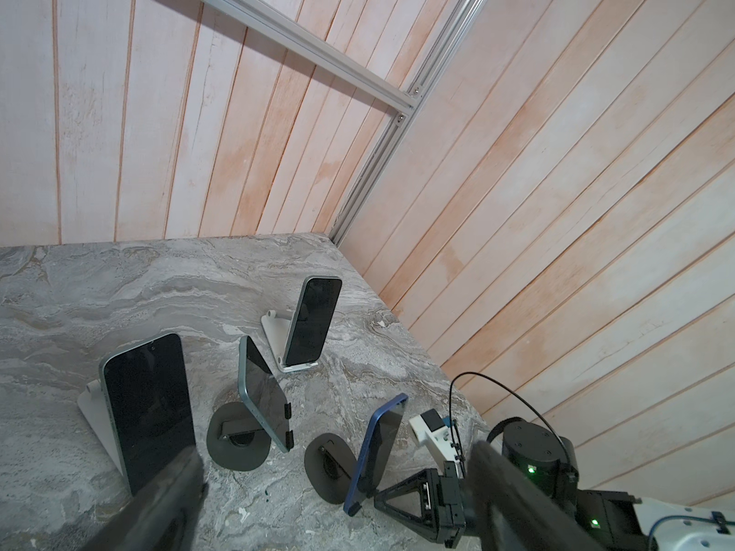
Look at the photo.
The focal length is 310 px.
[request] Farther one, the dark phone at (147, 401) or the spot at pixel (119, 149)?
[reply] The spot at pixel (119, 149).
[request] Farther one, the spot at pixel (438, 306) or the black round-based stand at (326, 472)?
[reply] The spot at pixel (438, 306).
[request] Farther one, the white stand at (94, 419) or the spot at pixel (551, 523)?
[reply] The white stand at (94, 419).
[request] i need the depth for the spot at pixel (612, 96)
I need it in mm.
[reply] 586 millimetres.
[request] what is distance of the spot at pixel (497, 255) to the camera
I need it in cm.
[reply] 72.1 centimetres.
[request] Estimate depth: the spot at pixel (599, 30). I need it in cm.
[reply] 58.3 centimetres.
